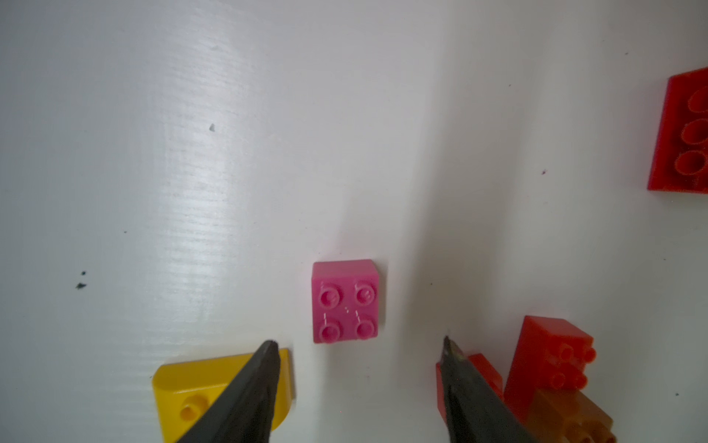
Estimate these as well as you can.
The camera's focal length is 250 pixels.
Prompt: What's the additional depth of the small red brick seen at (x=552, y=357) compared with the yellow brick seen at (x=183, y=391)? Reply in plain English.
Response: The extra depth of the small red brick seen at (x=552, y=357) over the yellow brick seen at (x=183, y=391) is 3.0 centimetres.

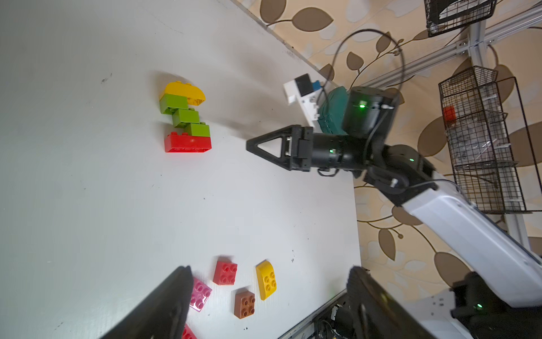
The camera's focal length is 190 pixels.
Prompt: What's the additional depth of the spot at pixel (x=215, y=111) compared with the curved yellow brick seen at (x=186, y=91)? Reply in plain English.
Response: The extra depth of the spot at pixel (x=215, y=111) over the curved yellow brick seen at (x=186, y=91) is 6.6 centimetres.

